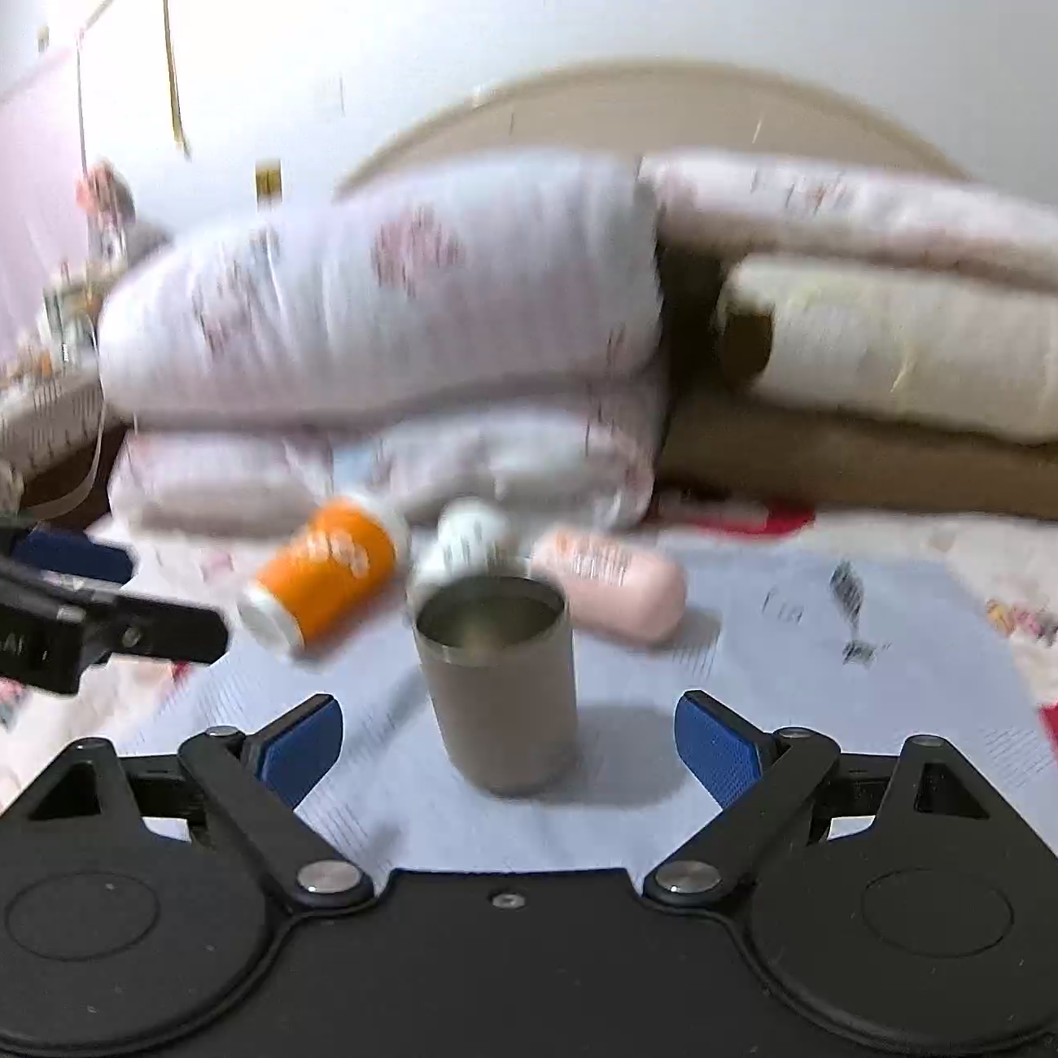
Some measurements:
[request] Does the grey metal cup located at (513, 706) stretch wider than 20 centimetres?
(A) No
(B) Yes
[reply] (A) No
[request] Determine the physical width of the orange cup located at (355, 541).
(A) 7.2 centimetres
(B) 4.0 centimetres
[reply] (A) 7.2 centimetres
[request] Find the distance between the grey metal cup located at (513, 706) and the camera.
(A) 16.0 centimetres
(B) 27.9 centimetres
[reply] (B) 27.9 centimetres
[request] Compute the real length of the grey metal cup located at (513, 706).
(A) 11.9 centimetres
(B) 5.7 centimetres
(C) 2.8 centimetres
(D) 24.8 centimetres
[reply] (A) 11.9 centimetres
[request] What is the longest dimension of the orange cup located at (355, 541)?
(A) 25.5 centimetres
(B) 15.1 centimetres
[reply] (B) 15.1 centimetres
[request] What distance separates the orange cup located at (355, 541) from the camera?
(A) 99.6 centimetres
(B) 21.3 centimetres
(C) 46.0 centimetres
[reply] (C) 46.0 centimetres
